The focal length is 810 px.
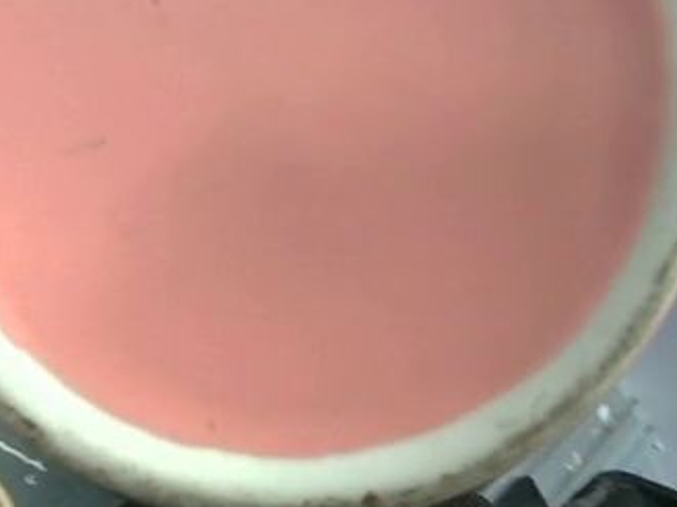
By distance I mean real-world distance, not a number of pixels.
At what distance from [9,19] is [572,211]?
0.046m

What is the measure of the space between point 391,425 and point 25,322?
29mm

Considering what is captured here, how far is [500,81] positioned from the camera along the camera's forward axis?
2.44 inches

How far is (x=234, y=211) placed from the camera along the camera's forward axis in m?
0.062

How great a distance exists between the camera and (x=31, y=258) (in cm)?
6.3

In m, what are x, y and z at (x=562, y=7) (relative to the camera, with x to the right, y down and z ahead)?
(0.017, -0.018, 0.062)

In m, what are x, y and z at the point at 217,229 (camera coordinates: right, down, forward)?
(-0.009, -0.002, 0.062)

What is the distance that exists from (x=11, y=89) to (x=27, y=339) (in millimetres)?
19

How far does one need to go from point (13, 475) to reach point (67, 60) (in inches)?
14.42

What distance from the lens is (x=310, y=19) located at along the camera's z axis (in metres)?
0.062

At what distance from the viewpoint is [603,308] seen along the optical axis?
0.061 meters

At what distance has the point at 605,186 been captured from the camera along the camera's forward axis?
6.2 centimetres

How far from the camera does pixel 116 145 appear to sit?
0.205ft

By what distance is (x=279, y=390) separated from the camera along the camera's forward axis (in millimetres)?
62

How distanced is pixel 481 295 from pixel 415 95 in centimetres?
1.6

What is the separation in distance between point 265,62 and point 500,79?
0.058ft

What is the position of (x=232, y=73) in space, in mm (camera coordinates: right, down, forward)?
(-8, -14, 62)

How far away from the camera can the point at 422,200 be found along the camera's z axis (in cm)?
6.2
